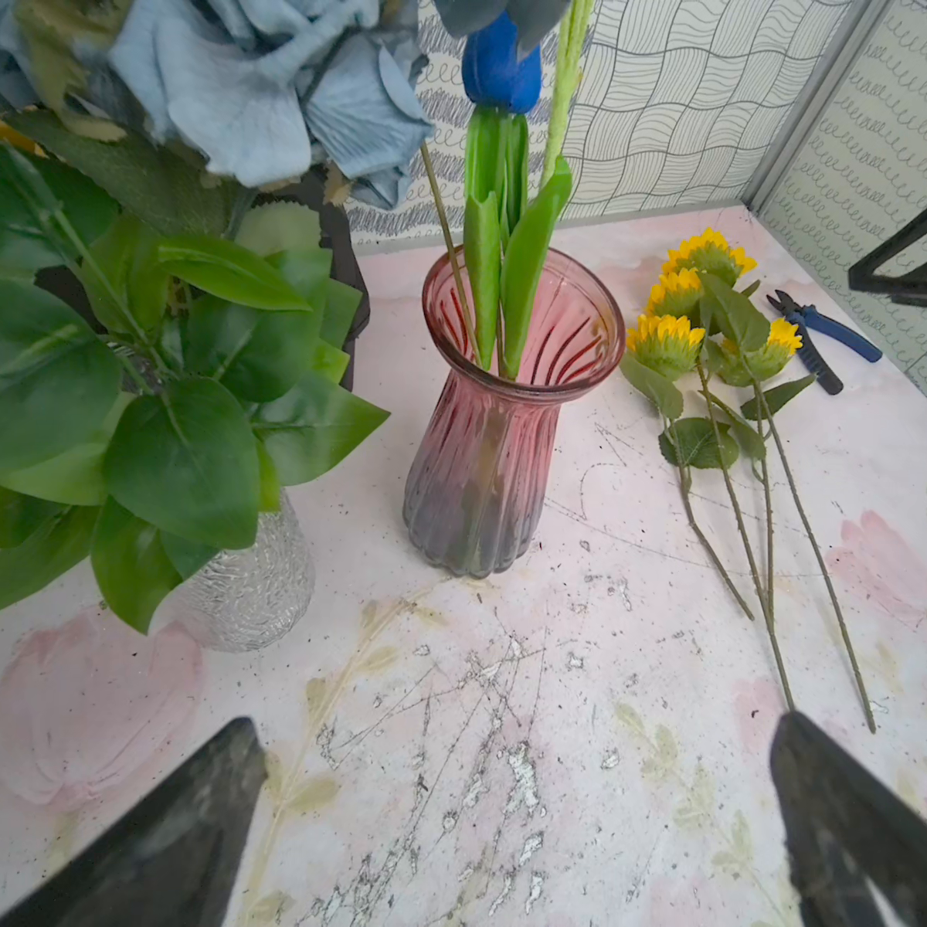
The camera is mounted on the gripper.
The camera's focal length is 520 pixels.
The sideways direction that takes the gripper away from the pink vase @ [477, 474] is right.
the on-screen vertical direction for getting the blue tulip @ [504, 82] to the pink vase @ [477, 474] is down
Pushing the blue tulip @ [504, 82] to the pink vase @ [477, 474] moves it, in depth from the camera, farther
